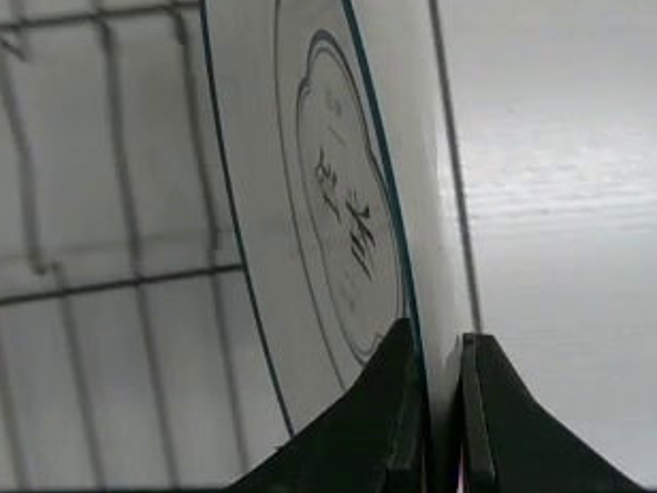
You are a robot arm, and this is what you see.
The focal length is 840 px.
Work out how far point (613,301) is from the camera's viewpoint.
37.6 cm
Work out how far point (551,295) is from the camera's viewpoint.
37.7 cm
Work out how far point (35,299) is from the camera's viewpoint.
38.4 cm
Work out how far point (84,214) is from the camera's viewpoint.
38.1 cm
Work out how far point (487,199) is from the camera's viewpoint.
37.3 cm
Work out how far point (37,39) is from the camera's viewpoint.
37.4 cm
